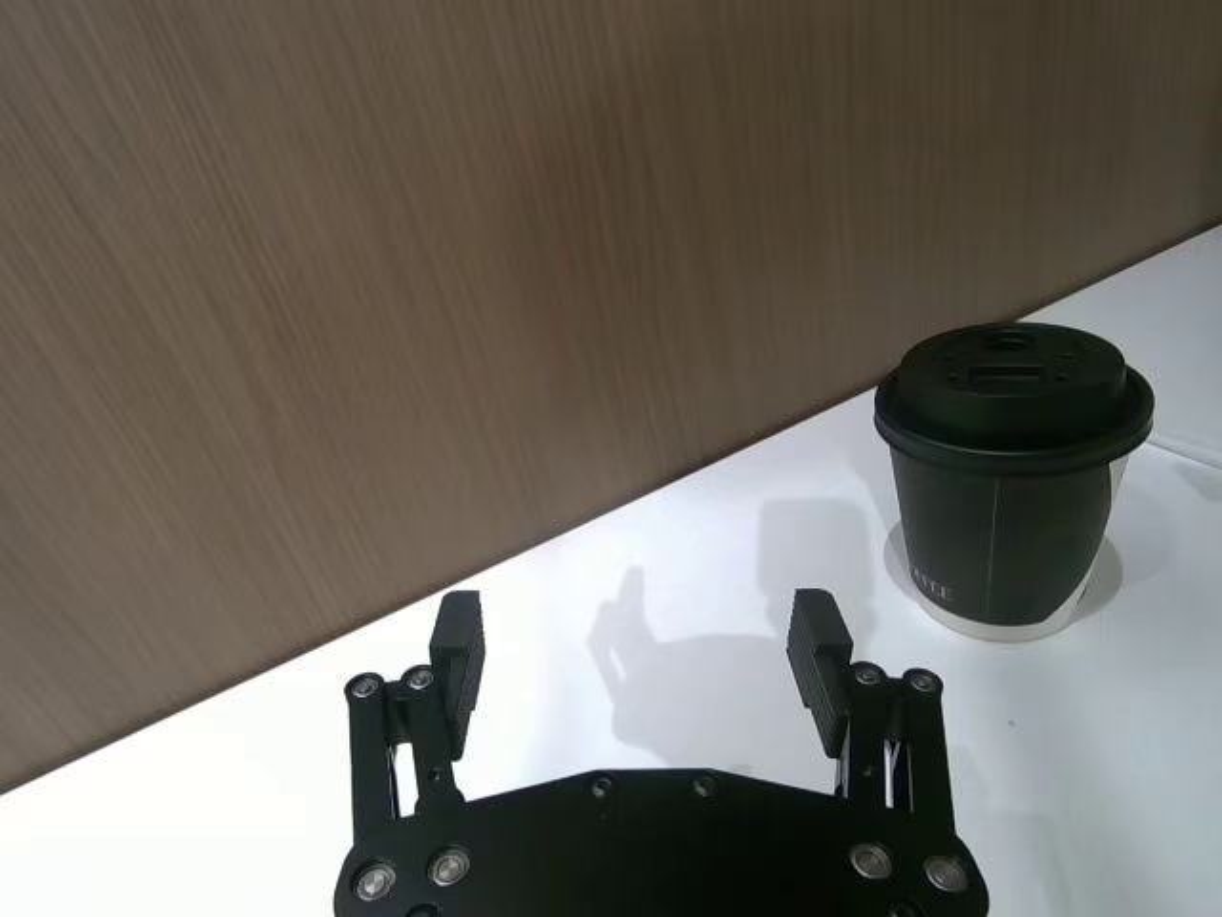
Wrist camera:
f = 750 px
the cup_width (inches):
3
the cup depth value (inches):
10
